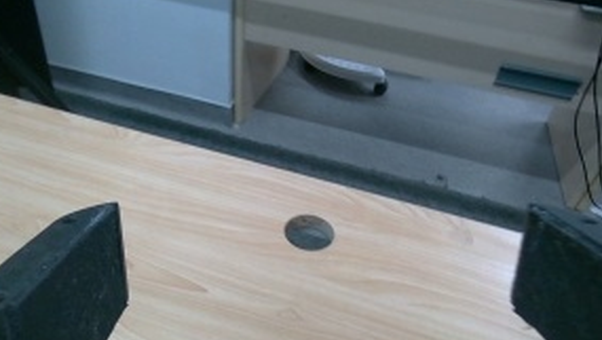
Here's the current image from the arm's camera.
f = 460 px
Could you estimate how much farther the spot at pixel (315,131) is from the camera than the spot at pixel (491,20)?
0.45 meters

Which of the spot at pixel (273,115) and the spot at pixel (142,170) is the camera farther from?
the spot at pixel (273,115)

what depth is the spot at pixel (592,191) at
1.46 meters

